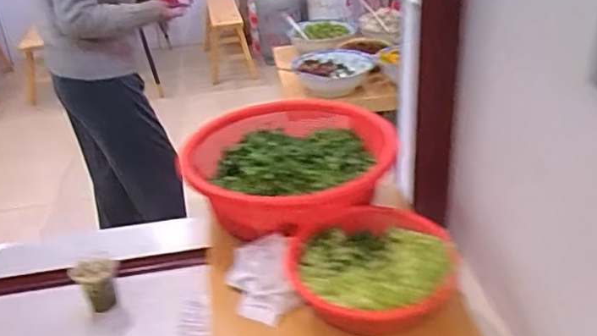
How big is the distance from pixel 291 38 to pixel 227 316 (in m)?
1.274

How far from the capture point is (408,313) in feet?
2.126

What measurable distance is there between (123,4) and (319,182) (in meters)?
0.715

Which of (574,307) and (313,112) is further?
(313,112)

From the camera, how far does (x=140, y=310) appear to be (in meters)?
0.785

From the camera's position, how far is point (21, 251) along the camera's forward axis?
928 mm

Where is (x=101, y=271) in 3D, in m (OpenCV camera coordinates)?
(-0.254, 0.133, 0.756)

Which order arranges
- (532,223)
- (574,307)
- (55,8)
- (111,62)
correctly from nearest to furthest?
1. (574,307)
2. (532,223)
3. (55,8)
4. (111,62)

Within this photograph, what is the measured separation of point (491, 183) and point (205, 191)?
1.304 feet

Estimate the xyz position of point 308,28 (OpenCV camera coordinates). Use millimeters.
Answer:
(30, -428, 1803)

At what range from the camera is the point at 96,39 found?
54.63 inches

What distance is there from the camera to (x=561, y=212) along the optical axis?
76.7 cm

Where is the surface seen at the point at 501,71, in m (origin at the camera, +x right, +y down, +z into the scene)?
(0.265, -0.126, 0.776)

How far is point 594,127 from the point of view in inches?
28.83

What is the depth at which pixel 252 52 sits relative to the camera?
9.536ft

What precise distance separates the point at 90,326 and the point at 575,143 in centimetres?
65.7

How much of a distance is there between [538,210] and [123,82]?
1043mm

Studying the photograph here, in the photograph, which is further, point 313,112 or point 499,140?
point 313,112

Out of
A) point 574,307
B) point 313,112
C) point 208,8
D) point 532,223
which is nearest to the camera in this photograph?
point 574,307

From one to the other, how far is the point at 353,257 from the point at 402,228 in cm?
8.4

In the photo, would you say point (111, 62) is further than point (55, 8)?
Yes

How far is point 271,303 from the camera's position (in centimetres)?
73.6

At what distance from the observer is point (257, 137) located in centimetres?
93.6
